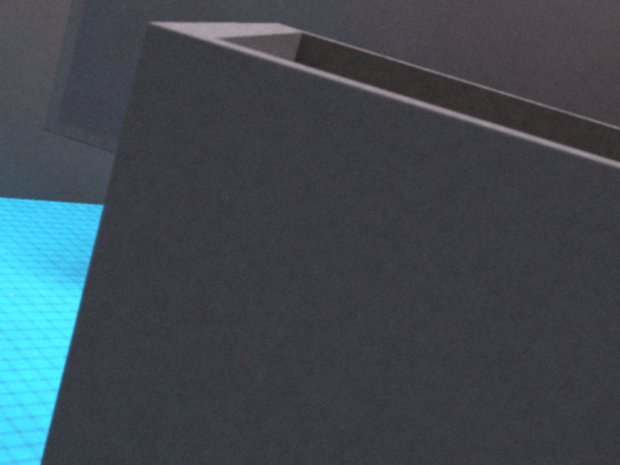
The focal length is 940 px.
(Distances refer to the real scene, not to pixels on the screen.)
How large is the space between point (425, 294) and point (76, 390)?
0.089 m

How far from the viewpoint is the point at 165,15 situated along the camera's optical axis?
574 mm

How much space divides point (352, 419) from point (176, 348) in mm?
46

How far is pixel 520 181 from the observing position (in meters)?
0.208

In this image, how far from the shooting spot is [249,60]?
0.686 feet

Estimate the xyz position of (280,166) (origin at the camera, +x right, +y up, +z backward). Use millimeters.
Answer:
(-7, 15, -214)

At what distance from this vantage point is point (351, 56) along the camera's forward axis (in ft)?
1.283

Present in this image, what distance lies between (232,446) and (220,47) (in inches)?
3.78

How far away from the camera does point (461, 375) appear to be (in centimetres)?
22.0

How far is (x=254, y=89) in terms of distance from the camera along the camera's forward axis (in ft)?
0.691

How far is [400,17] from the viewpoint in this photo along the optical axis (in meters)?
0.547

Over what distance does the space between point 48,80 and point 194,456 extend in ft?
2.010

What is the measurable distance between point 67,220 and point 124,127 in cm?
59.7

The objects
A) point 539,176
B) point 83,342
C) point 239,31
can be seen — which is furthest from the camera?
point 239,31

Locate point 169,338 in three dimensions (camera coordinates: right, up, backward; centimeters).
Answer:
(-3.4, -2.6, -22.6)

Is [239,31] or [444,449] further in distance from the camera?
[239,31]

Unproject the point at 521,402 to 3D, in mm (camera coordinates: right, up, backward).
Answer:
(50, -40, -219)

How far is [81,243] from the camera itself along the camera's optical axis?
744mm

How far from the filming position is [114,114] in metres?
0.592

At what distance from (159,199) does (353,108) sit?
50mm

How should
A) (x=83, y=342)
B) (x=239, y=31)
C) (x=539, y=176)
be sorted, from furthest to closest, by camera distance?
(x=239, y=31), (x=83, y=342), (x=539, y=176)

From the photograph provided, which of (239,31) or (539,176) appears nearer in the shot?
(539,176)
